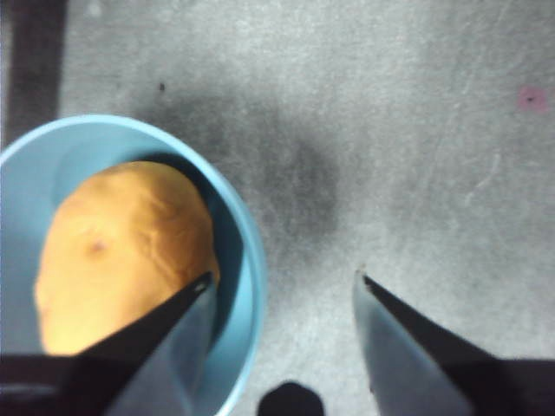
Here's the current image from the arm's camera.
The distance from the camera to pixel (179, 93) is 0.187 m.
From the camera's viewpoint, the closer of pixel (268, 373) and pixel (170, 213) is pixel (170, 213).
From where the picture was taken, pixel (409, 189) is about 0.163 m away.
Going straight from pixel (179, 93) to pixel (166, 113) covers 0.012 m.
